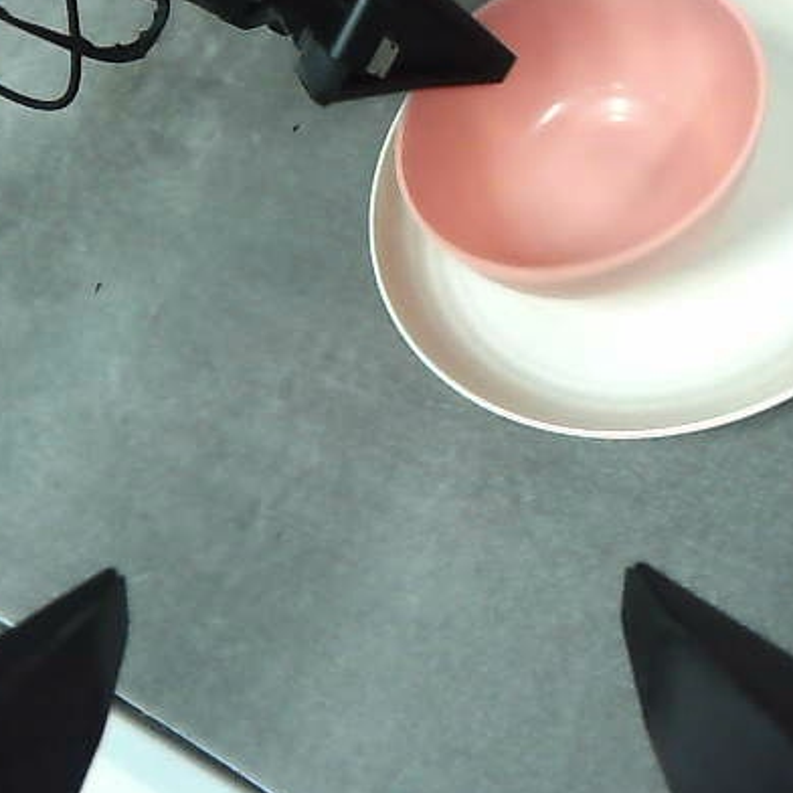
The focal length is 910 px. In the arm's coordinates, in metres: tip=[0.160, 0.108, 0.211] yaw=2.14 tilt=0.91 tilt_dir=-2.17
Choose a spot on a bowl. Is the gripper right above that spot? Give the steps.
Bowl: pixel (553, 172)
Going straight down, the gripper lands at: (657, 723)
Gap right in the image ≈ -0.013 m
Gap up in the image ≈ 0.206 m
Image right, in the arm's axes = (cos(yaw), sin(yaw)) = (cos(2.14), sin(2.14)) = (-0.539, 0.842)
Image up, in the arm's axes = (-sin(yaw), cos(yaw)) = (-0.842, -0.539)
Move = gap right × image right + gap up × image up = -0.013 × (-0.539, 0.842) + 0.206 × (-0.842, -0.539) = (-0.166, -0.122) m
Goal = tip + move = (0.160, 0.108) + (-0.166, -0.122) = (-0.006, -0.014) m
Distance to move = √((-0.166)² + (-0.122)²) = 0.206 m
Lined up (within 0.02 m)? 0.206 ≥ 0.02, so no
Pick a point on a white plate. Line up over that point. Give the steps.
White plate: pixel (777, 290)
Going straight down, the gripper lands at: (657, 723)
Gap right in the image ≈ 0.058 m
Gap up in the image ≈ 0.136 m
Image right, in the arm's axes = (cos(yaw), sin(yaw)) = (cos(2.14), sin(2.14)) = (-0.539, 0.842)
Image up, in the arm's axes = (-sin(yaw), cos(yaw)) = (-0.842, -0.539)
Move = gap right × image right + gap up × image up = 0.058 × (-0.539, 0.842) + 0.136 × (-0.842, -0.539) = (-0.146, -0.024) m
Goal = tip + move = (0.160, 0.108) + (-0.146, -0.024) = (0.014, 0.084) m
Distance to move = √((-0.146)² + (-0.024)²) = 0.148 m
Lined up before the move (within 0.02 m)? 0.148 ≥ 0.02, so no
